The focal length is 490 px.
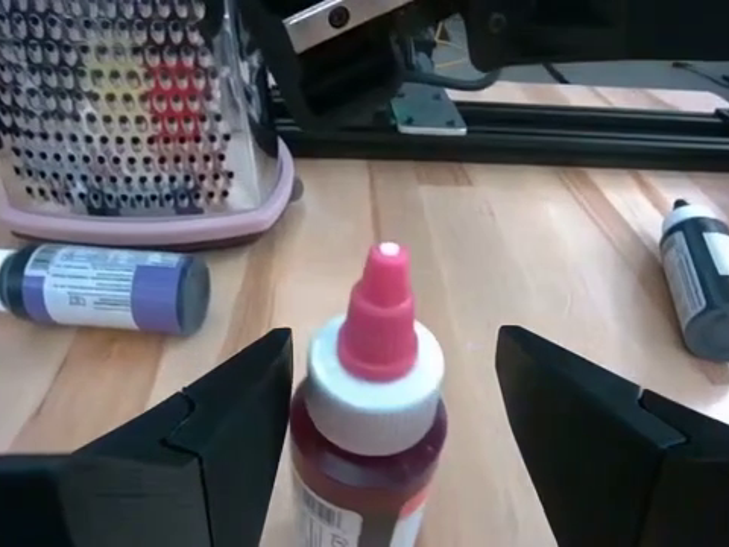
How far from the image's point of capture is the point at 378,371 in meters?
0.088

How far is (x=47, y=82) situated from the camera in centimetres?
21.4

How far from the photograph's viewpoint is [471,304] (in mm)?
252

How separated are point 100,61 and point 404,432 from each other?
210 millimetres

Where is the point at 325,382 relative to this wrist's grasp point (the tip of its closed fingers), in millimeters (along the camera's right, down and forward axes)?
(-16, 1, -20)

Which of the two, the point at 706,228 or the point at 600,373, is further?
the point at 706,228

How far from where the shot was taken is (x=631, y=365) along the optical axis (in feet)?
0.745

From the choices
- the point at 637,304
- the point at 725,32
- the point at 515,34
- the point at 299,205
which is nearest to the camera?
the point at 725,32

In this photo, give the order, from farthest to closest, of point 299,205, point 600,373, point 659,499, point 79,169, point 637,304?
1. point 299,205
2. point 637,304
3. point 79,169
4. point 600,373
5. point 659,499

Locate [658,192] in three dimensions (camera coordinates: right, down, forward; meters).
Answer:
(0.212, -0.059, 0.357)

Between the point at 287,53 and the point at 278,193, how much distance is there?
0.481ft

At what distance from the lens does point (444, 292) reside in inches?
10.17

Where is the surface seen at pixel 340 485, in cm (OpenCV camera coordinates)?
(-0.4, 4.0, 9.2)

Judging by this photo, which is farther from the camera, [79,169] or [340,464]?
[79,169]

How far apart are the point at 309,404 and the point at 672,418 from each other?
0.060 m

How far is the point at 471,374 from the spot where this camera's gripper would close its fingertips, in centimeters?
11.7

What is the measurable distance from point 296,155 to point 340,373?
29.0 cm

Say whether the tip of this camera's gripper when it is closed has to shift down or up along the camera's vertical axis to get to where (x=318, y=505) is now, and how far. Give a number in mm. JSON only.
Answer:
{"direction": "down", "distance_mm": 28}

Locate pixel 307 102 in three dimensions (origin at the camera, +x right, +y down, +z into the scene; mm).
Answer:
(-17, -51, 148)

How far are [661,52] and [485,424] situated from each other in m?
0.141

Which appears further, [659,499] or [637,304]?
[637,304]

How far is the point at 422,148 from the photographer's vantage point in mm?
361

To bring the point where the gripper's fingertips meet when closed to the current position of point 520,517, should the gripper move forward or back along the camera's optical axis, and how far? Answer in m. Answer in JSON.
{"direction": "forward", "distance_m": 0.061}

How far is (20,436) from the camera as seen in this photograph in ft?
0.588

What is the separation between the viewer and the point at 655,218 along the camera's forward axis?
32.9 centimetres

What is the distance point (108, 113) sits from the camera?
0.732 ft

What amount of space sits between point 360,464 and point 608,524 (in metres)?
0.042
